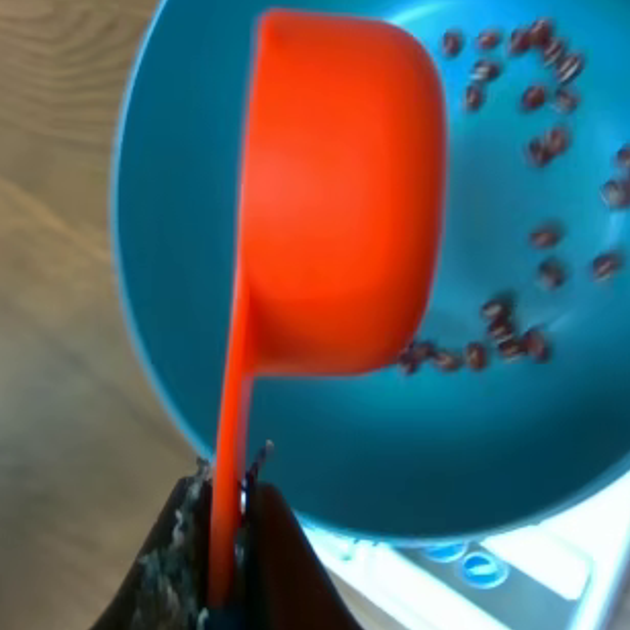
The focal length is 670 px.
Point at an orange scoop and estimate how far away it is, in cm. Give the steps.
Pixel: (342, 154)
Opposite edges: (234, 307), (416, 323)
Size in the image = sqrt((416 - 234)**2 + (323 - 307)**2) = 183 px
Real size ~ 2.7 cm
Distance from the camera = focal length * real size / size in the image = 670 * 2.7 / 183 = 9.9 cm
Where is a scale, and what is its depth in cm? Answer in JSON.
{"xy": [516, 588], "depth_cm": 20.5}
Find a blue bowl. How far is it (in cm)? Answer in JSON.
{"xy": [428, 457], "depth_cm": 17.3}
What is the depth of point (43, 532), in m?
0.410
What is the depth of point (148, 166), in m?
0.211
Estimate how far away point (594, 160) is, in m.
0.174
